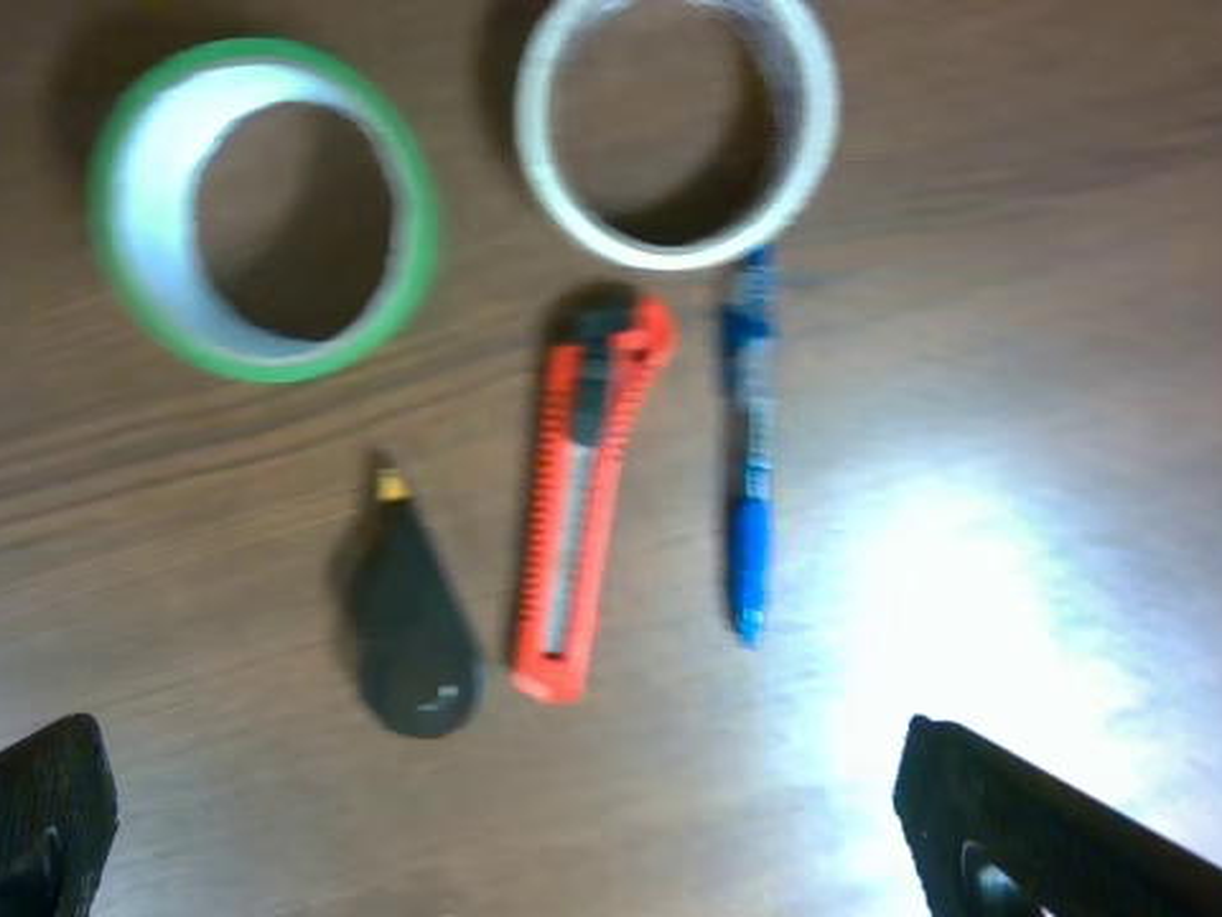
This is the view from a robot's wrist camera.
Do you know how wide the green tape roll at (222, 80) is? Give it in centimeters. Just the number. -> 9.0
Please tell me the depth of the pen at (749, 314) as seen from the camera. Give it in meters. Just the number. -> 0.274
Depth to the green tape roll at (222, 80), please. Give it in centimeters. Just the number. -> 22.3
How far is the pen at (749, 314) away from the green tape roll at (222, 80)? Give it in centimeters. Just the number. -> 17.5
